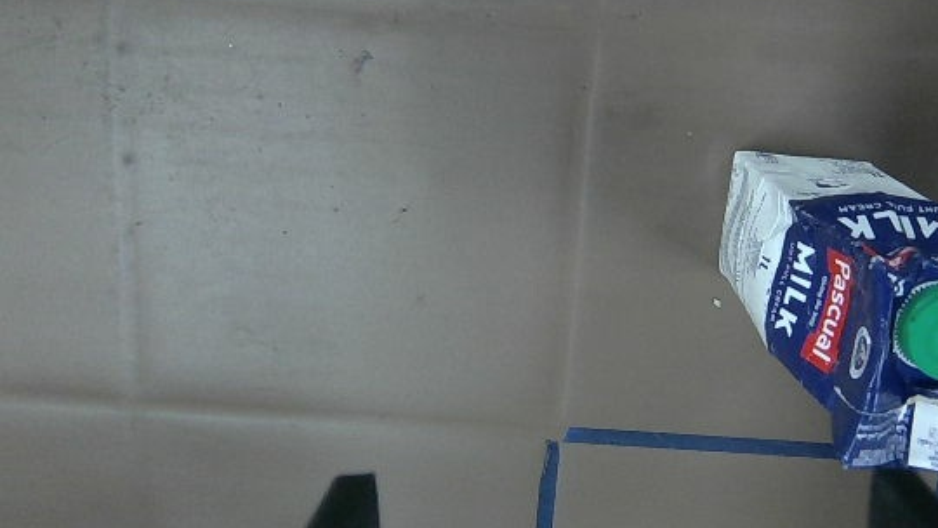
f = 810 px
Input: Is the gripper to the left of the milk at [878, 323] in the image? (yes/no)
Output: Yes.
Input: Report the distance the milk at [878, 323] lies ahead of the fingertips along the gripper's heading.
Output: 9.9 cm.
